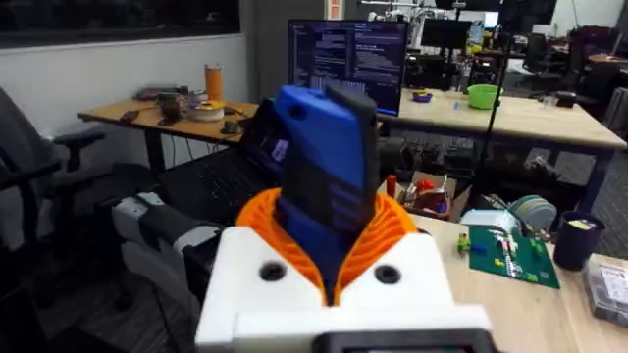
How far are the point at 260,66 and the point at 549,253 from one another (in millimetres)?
3218

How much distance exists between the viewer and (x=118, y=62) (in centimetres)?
232.5

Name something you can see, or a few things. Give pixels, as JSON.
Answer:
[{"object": "blue handle", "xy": [329, 186]}]

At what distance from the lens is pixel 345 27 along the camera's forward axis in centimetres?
149.8

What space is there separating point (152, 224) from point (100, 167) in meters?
1.34

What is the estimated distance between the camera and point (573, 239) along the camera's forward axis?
2.369 feet

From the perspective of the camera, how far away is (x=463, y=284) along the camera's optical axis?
68.8cm

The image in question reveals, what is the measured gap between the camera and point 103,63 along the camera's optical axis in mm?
2238

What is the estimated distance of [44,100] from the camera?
1969 millimetres

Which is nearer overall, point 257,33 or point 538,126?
point 538,126

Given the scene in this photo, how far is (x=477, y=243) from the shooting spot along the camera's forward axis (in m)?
0.81

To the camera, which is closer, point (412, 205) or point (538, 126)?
point (412, 205)

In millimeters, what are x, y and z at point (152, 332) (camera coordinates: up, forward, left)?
(-752, 1666, 770)

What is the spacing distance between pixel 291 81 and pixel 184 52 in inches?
58.50

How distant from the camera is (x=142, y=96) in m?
2.34

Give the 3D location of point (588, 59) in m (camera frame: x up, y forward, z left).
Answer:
(1.598, 5.092, -3.837)

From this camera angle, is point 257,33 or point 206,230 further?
point 257,33

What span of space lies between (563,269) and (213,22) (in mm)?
3095
